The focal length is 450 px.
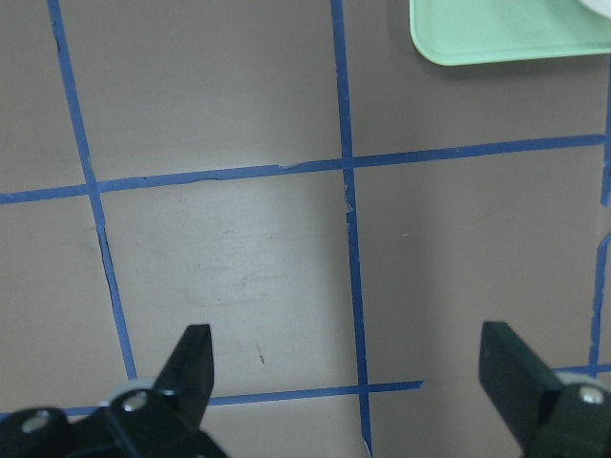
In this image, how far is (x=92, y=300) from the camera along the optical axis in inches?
17.42

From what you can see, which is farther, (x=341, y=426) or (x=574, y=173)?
(x=341, y=426)

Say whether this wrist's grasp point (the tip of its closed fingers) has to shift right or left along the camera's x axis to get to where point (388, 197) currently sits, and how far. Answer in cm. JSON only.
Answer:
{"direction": "right", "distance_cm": 5.8}

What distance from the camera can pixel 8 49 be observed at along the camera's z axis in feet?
1.27

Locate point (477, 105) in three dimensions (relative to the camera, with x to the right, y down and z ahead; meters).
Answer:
(0.147, -0.109, 0.399)

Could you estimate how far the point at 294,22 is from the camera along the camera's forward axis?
1.252 feet

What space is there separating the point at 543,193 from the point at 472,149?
0.08 m

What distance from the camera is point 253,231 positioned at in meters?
0.42

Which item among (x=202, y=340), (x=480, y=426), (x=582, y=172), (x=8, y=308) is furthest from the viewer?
(x=480, y=426)

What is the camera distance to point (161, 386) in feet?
0.36

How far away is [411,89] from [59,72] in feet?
1.02

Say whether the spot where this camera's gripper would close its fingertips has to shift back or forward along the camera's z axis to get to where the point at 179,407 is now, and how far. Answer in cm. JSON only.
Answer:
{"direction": "back", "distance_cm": 5.0}

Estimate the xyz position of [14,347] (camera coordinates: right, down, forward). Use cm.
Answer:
(-30.6, 12.4, 45.6)

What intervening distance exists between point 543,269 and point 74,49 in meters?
0.48

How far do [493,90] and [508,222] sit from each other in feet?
0.41

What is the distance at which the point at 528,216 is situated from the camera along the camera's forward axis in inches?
16.66

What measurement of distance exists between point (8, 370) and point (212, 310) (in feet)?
0.75

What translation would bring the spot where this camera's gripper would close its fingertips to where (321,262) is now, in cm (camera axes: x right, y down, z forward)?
(-0.4, -0.4, 27.4)

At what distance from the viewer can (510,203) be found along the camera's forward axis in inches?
16.54

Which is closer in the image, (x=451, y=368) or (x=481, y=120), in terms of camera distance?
(x=481, y=120)

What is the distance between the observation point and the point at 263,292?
44.0cm

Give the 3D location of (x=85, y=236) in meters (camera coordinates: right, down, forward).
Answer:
(-0.218, 0.008, 0.427)

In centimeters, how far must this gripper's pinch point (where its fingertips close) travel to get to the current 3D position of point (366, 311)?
29.4

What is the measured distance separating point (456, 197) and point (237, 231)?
20.9cm

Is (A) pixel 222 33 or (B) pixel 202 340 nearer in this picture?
(B) pixel 202 340

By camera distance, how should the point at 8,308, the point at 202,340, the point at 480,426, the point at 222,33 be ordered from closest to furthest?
the point at 202,340 < the point at 222,33 < the point at 8,308 < the point at 480,426

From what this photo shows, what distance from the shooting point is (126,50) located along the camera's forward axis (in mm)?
387
